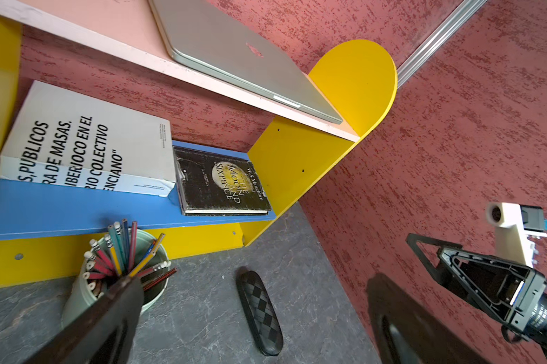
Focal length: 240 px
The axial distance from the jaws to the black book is 37.3 cm.
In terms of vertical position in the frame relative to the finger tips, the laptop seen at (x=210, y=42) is further up.
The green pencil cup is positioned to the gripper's left.
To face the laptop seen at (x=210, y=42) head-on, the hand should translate 4.7 cm left and 7.2 cm up.
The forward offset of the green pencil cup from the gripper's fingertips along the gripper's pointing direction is 12.2 cm.
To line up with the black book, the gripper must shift left.
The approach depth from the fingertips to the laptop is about 22.0 cm.
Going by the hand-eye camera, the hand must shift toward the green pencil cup down.
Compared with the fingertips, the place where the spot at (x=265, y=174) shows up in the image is higher.
